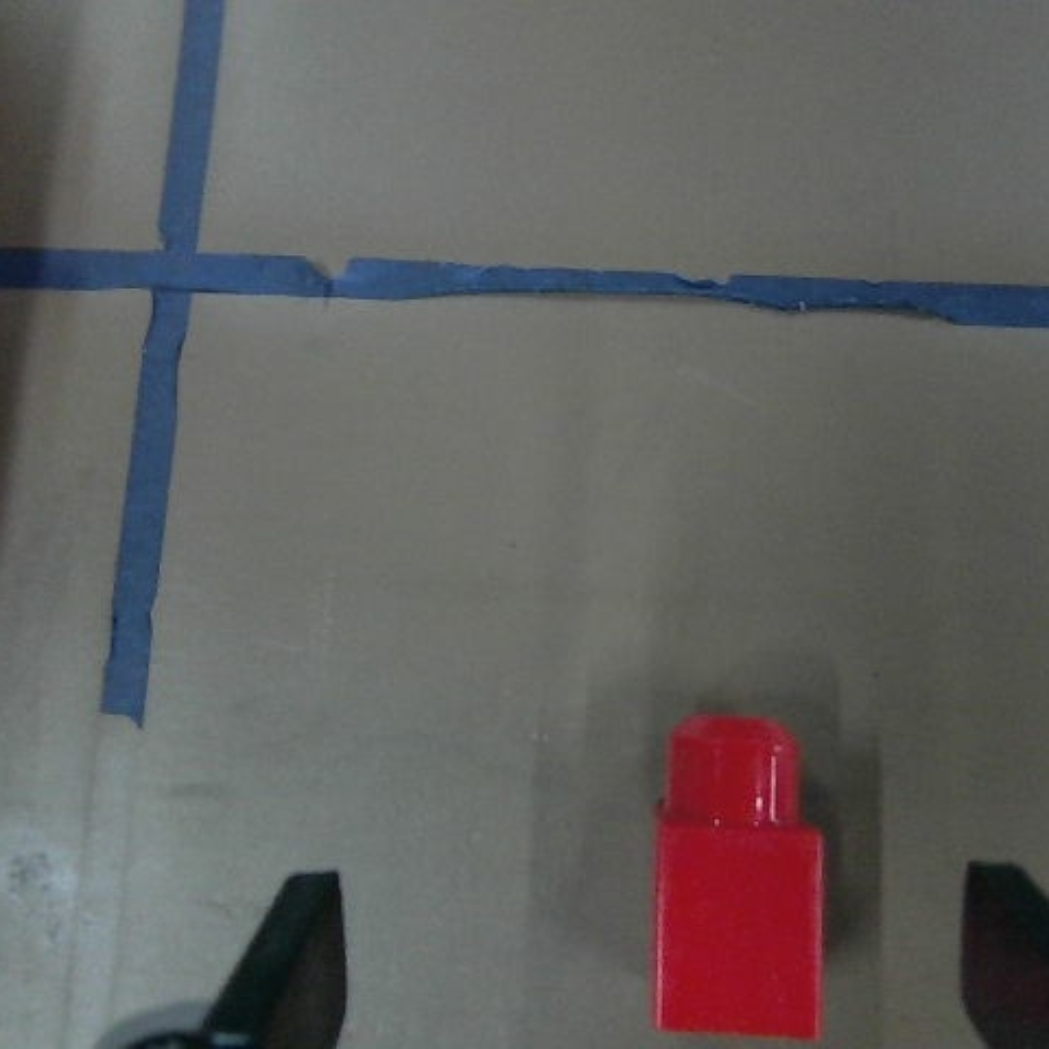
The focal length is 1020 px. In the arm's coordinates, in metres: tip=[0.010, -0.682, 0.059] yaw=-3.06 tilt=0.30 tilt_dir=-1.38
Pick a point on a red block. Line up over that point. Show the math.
Red block: at (735, 846)
Where the gripper would land: (639, 841)
Error right in the picture ≈ 0.017 m
Error up in the picture ≈ 0.003 m
Picture right, in the arm's axes = (cos(yaw), sin(yaw)) = (cos(-3.06), sin(-3.06)) = (-0.997, -0.082)
Picture up, in the arm's axes = (-sin(yaw), cos(yaw)) = (0.082, -0.997)
Move = error right * picture right + error up * picture up = 0.017 * (-0.997, -0.082) + 0.003 * (0.082, -0.997) = (-0.017, -0.004) m
Goal = tip + move = (0.010, -0.682) + (-0.017, -0.004) = (-0.007, -0.686) m
Distance to move = sqrt((-0.017)^2 + (-0.004)^2) = 0.017 m
Already lined up (within 0.02 m)? 0.017 < 0.02, so yes
